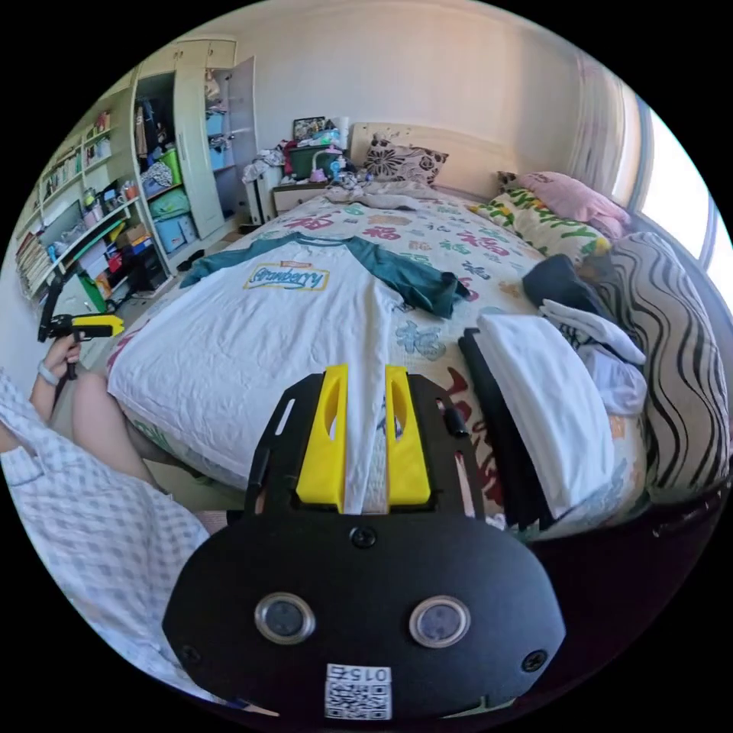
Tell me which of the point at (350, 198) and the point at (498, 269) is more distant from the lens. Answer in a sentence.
The point at (350, 198) is further away.
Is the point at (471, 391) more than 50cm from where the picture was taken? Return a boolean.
false
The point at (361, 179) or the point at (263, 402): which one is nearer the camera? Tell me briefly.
The point at (263, 402).
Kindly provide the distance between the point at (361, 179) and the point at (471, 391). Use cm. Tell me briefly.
approx 157.7cm
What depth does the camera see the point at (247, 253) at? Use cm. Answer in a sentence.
That's 48.2cm.
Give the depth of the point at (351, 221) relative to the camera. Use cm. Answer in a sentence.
It's roughly 65.0cm from the lens.
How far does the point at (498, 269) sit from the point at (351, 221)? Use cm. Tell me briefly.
Looks like 51.2cm.
